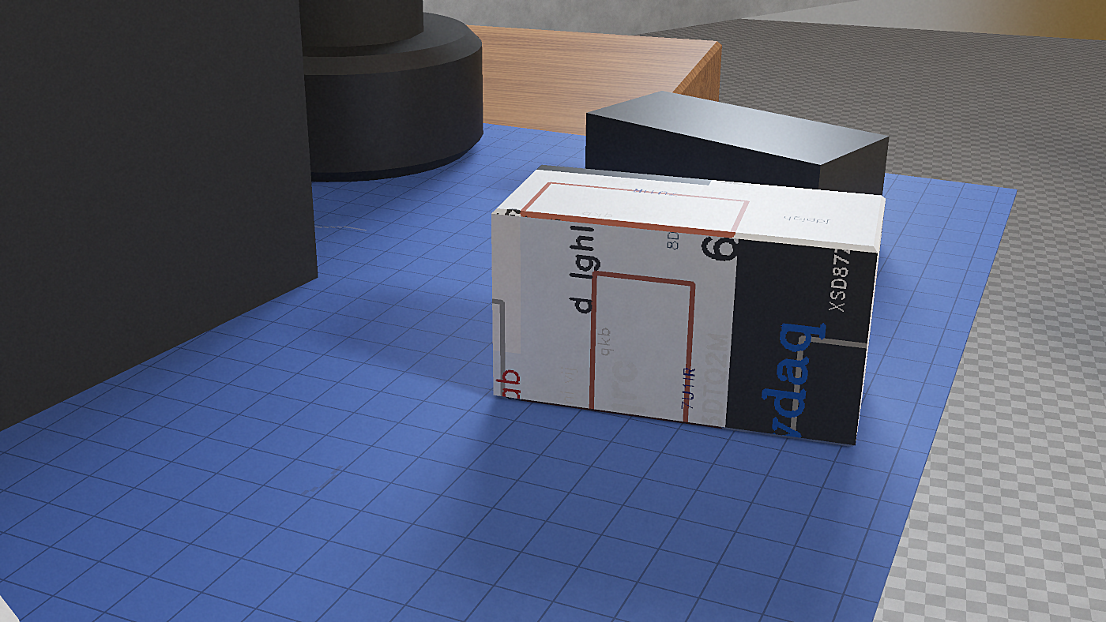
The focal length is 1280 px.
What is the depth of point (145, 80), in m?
0.23
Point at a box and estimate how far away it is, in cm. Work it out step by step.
Position in the image: (686, 300)
Opposite edges: (492, 277), (871, 321)
Span in the image = √((871 - 492)² + (321 - 277)²) = 382 px
True span ≈ 6.5 cm
Depth = focal length × true span / span in the image = 1280 × 6.5 / 382 = 21.8 cm
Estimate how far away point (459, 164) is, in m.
0.37
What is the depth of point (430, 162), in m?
0.36
